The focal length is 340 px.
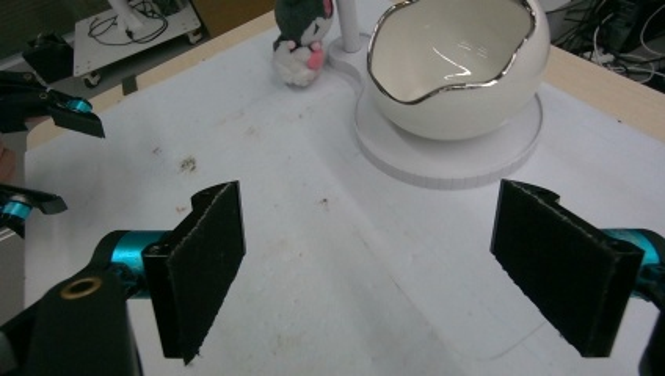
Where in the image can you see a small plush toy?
(303, 35)

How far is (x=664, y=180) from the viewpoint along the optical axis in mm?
250

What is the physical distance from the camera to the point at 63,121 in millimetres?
285

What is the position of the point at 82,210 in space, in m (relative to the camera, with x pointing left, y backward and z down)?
(0.248, -0.336, 0.022)

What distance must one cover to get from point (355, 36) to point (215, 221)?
13.62 inches

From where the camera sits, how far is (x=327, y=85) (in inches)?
14.88

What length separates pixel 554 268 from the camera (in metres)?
0.078

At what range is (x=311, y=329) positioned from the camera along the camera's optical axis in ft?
0.754

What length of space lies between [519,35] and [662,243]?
220 mm

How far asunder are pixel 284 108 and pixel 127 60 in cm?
184.8

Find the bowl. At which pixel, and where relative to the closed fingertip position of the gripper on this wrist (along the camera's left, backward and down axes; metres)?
(450, 66), offset (-0.100, -0.197, -0.120)

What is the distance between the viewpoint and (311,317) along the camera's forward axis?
0.770 feet

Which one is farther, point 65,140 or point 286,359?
point 65,140

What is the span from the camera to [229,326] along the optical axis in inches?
9.46

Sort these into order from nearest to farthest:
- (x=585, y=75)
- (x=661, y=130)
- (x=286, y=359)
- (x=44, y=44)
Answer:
(x=286, y=359) → (x=661, y=130) → (x=585, y=75) → (x=44, y=44)

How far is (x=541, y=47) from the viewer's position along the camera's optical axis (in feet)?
0.730

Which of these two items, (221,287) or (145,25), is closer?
(221,287)

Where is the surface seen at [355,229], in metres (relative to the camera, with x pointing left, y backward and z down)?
(-0.019, -0.268, 0.032)

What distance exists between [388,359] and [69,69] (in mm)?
2282
